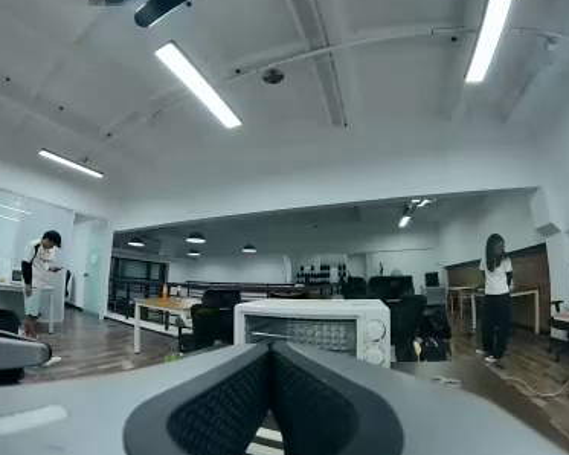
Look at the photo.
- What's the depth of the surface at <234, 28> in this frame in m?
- Measured from the camera, the surface at <234, 28> is 1.86 meters away.
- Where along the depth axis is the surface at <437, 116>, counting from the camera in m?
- The camera sees the surface at <437, 116> at a depth of 2.73 meters.
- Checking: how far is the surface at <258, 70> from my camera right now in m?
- The camera's distance to the surface at <258, 70> comes out to 1.85 meters.
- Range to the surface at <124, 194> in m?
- The distance from the camera to the surface at <124, 194> is 4.59 meters.
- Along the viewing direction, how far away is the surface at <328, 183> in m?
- Looking through the camera, the surface at <328, 183> is about 3.13 meters away.
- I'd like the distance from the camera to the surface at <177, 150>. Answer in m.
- Relative to the camera, the surface at <177, 150> sits at a depth of 4.09 meters.
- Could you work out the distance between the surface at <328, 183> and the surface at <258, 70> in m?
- In the real scene, the surface at <328, 183> and the surface at <258, 70> are separated by 1.74 meters, point to point.
